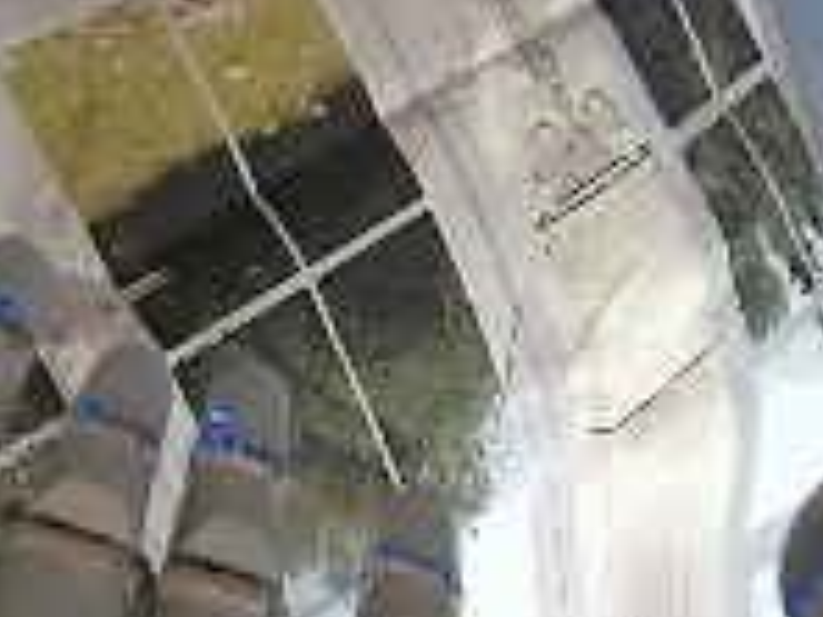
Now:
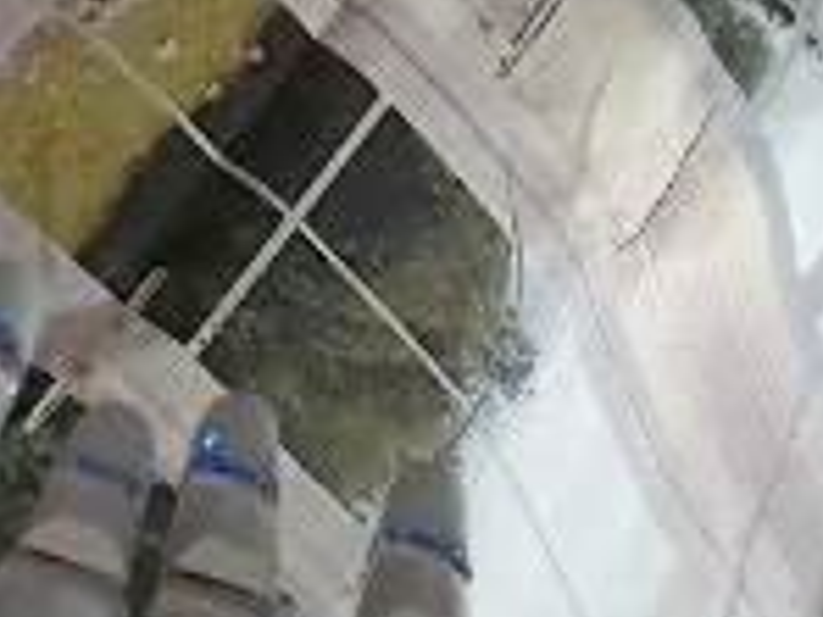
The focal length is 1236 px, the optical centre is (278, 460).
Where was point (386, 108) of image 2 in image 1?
[424, 211]
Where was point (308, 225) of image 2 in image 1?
[318, 288]
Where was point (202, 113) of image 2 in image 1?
[253, 144]
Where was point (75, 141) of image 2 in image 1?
[123, 119]
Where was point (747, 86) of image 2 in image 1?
[755, 331]
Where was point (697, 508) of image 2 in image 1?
out of view
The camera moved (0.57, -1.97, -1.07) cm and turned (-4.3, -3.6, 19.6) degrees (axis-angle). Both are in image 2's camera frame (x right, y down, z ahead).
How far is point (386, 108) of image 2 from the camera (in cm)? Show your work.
Match in image 1: (424, 211)
Lens distortion: small, but non-square pixels can throw off triangulation
Estimated depth ≈ 53.9 cm
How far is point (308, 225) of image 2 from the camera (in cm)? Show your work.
Match in image 1: (318, 288)
Lens distortion: small, but non-square pixels can throw off triangulation
Estimated depth ≈ 51.1 cm
